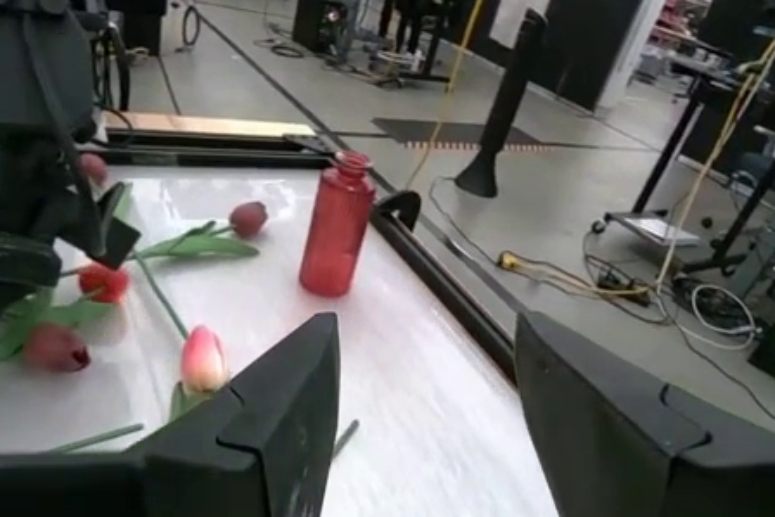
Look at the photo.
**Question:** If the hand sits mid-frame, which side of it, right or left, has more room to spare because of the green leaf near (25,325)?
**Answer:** right

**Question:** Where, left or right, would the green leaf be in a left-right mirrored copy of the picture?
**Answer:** right

